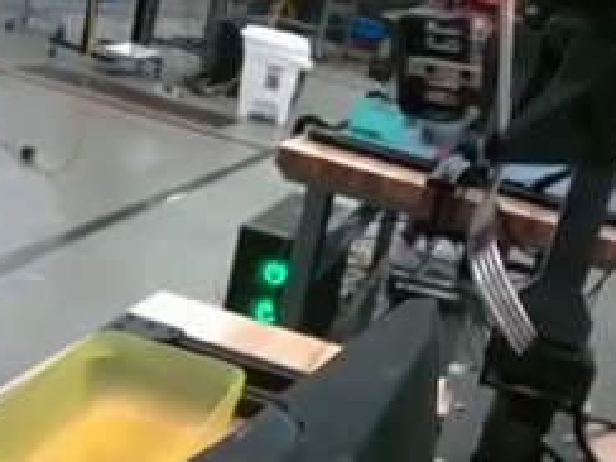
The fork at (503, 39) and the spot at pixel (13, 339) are 2.47 meters apart.
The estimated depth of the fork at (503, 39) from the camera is 0.36 meters.
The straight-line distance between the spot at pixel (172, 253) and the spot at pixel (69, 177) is 0.90 meters.
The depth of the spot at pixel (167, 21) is 6.22 meters.
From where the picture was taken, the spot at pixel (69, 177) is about 4.08 meters away.
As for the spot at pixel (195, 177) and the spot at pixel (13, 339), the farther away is the spot at pixel (195, 177).
